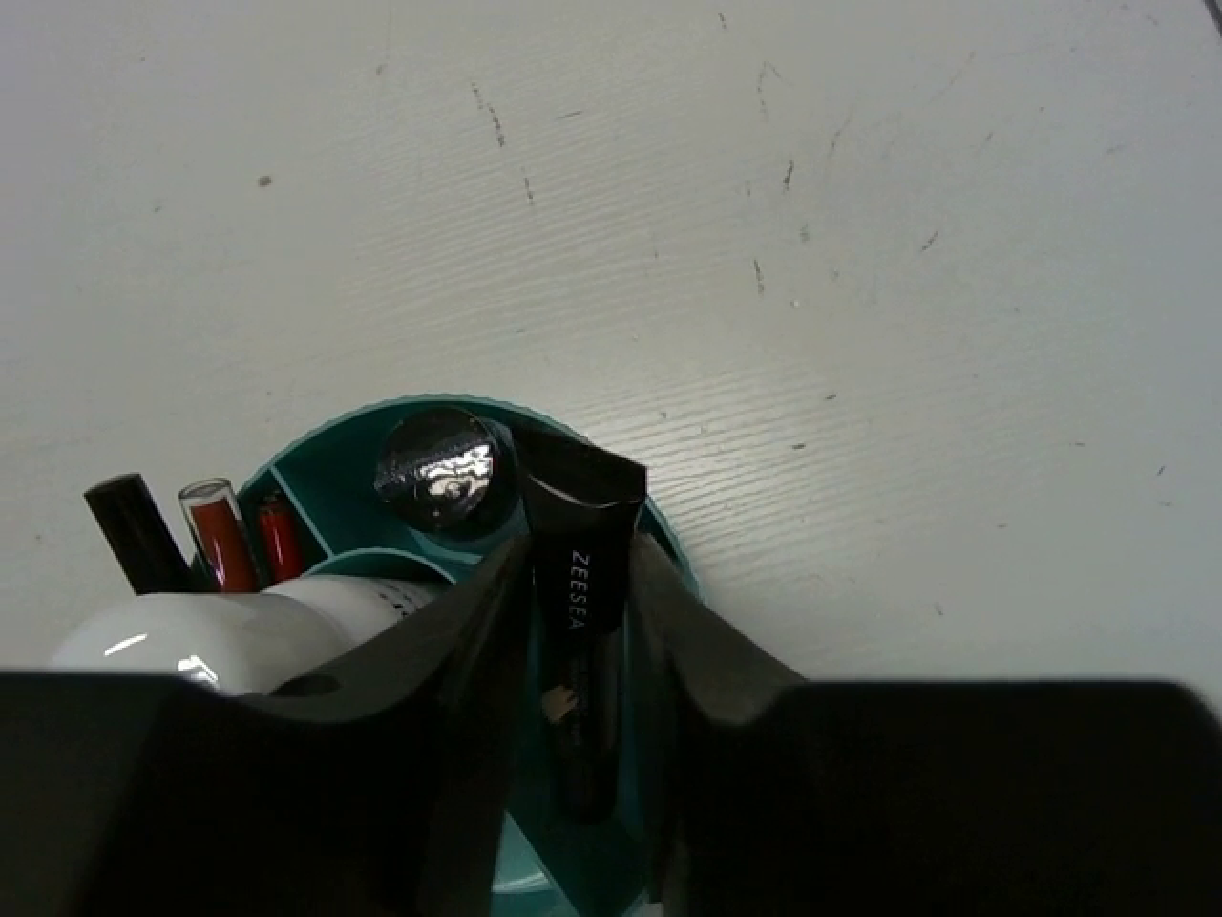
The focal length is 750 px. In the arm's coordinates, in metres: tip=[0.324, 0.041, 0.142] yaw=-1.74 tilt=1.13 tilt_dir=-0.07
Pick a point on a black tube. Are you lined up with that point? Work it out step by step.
Black tube: at (579, 631)
Going straight down, the gripper lands at: (579, 552)
Offset right in the picture ≈ 0.003 m
Offset up in the picture ≈ -0.016 m
Picture right, in the arm's axes = (cos(yaw), sin(yaw)) = (cos(-1.74), sin(-1.74)) = (-0.168, -0.986)
Picture up, in the arm's axes = (-sin(yaw), cos(yaw)) = (0.986, -0.168)
Move = offset right × picture right + offset up × picture up = 0.003 × (-0.168, -0.986) + (-0.016) × (0.986, -0.168) = (-0.016, 0.000) m
Goal = tip + move = (0.324, 0.041) + (-0.016, 0.000) = (0.308, 0.041) m
Distance to move = √((-0.016)² + 0.000²) = 0.016 m
Lined up (within 0.02 m)? 0.016 < 0.02, so yes
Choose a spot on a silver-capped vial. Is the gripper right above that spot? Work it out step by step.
Silver-capped vial: at (443, 469)
Going straight down, the gripper lands at: (579, 552)
Offset right in the picture ≈ -0.033 m
Offset up in the picture ≈ 0.020 m
Picture right, in the arm's axes = (cos(yaw), sin(yaw)) = (cos(-1.74), sin(-1.74)) = (-0.168, -0.986)
Picture up, in the arm's axes = (-sin(yaw), cos(yaw)) = (0.986, -0.168)
Move = offset right × picture right + offset up × picture up = -0.033 × (-0.168, -0.986) + 0.020 × (0.986, -0.168) = (0.025, 0.029) m
Goal = tip + move = (0.324, 0.041) + (0.025, 0.029) = (0.349, 0.070) m
Distance to move = √(0.025² + 0.029²) = 0.038 m
Lined up (within 0.02 m)? 0.038 ≥ 0.02, so no
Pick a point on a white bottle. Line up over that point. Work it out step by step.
White bottle: at (210, 640)
Going straight down, the gripper lands at: (579, 552)
Offset right in the picture ≈ -0.036 m
Offset up in the picture ≈ -0.018 m
Picture right, in the arm's axes = (cos(yaw), sin(yaw)) = (cos(-1.74), sin(-1.74)) = (-0.168, -0.986)
Picture up, in the arm's axes = (-sin(yaw), cos(yaw)) = (0.986, -0.168)
Move = offset right × picture right + offset up × picture up = -0.036 × (-0.168, -0.986) + (-0.018) × (0.986, -0.168) = (-0.012, 0.039) m
Goal = tip + move = (0.324, 0.041) + (-0.012, 0.039) = (0.312, 0.080) m
Distance to move = √((-0.012)² + 0.039²) = 0.041 m
Lined up already (within 0.02 m)? 0.041 ≥ 0.02, so no
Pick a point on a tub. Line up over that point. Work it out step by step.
Tub: at (329, 436)
Going straight down, the gripper lands at: (579, 552)
Offset right in the picture ≈ -0.080 m
Offset up in the picture ≈ 0.037 m
Picture right, in the arm's axes = (cos(yaw), sin(yaw)) = (cos(-1.74), sin(-1.74)) = (-0.168, -0.986)
Picture up, in the arm's axes = (-sin(yaw), cos(yaw)) = (0.986, -0.168)
Move = offset right × picture right + offset up × picture up = -0.080 × (-0.168, -0.986) + 0.037 × (0.986, -0.168) = (0.050, 0.073) m
Goal = tip + move = (0.324, 0.041) + (0.050, 0.073) = (0.374, 0.114) m
Distance to move = √(0.050² + 0.073²) = 0.088 m
Lined up already (within 0.02 m)? 0.088 ≥ 0.02, so no
